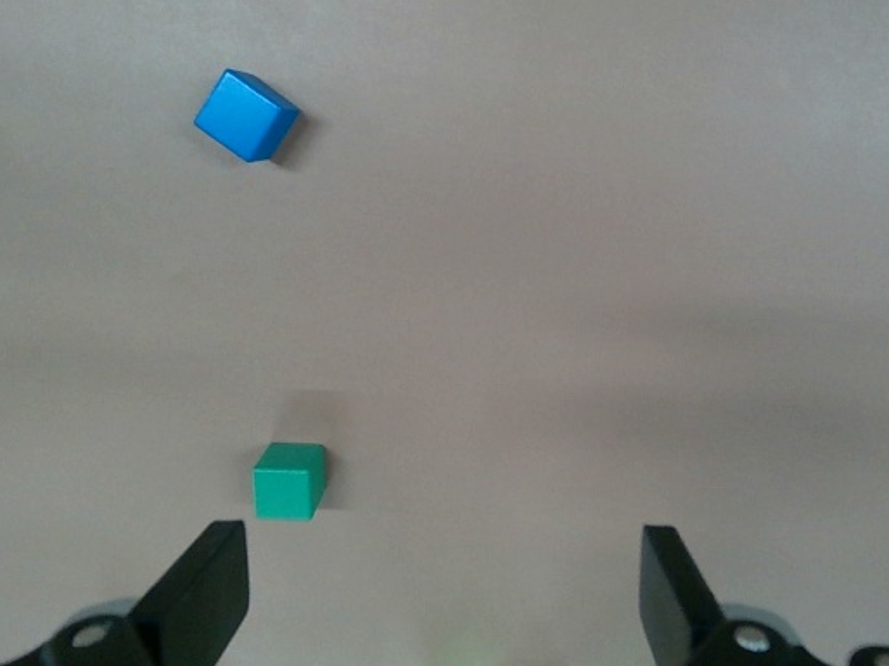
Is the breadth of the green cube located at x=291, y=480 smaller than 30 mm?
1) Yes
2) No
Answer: 2) No
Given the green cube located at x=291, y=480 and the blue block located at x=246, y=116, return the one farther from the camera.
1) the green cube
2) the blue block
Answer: 1) the green cube
